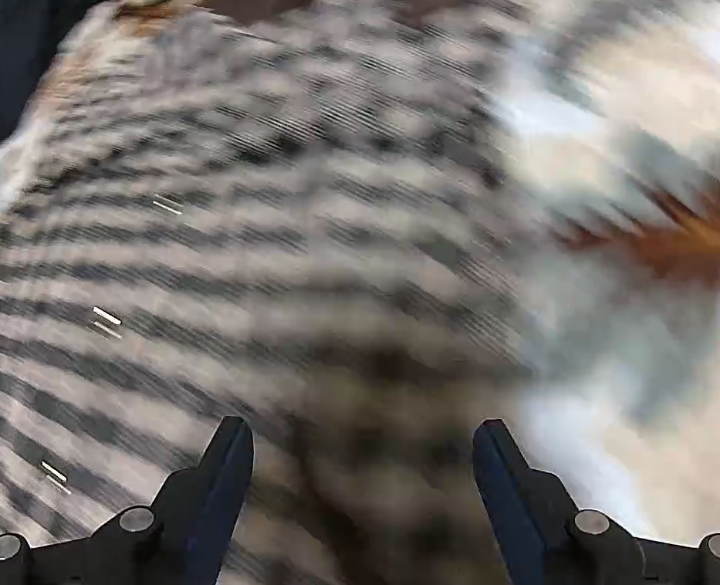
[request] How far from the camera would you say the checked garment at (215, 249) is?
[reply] 21.2 centimetres
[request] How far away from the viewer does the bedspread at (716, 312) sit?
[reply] 12.8 centimetres
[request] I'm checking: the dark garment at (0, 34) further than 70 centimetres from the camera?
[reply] No
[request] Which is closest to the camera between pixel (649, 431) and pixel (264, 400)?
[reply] Pixel (649, 431)
